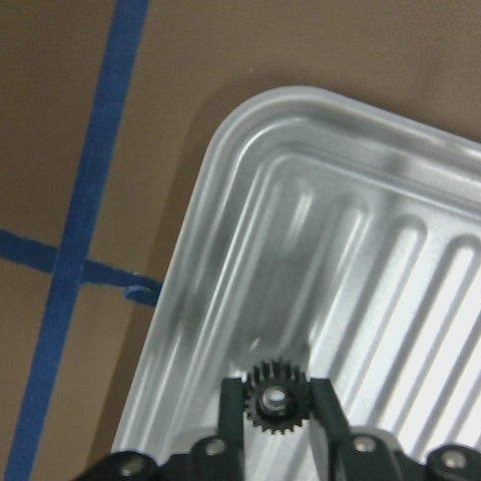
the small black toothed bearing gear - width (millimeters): 19
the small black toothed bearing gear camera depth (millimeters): 142
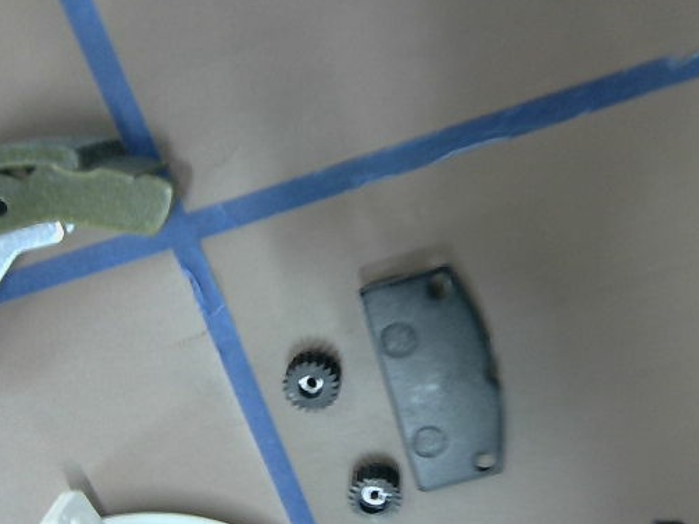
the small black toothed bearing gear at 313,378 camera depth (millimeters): 247
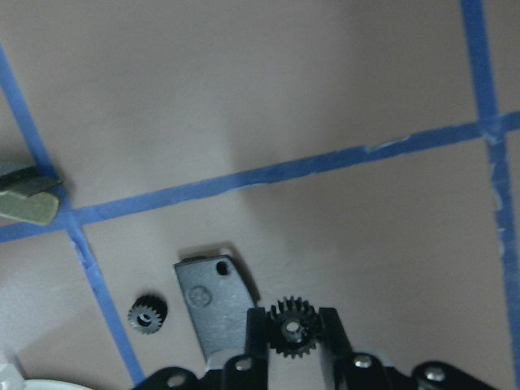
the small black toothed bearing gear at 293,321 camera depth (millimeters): 145
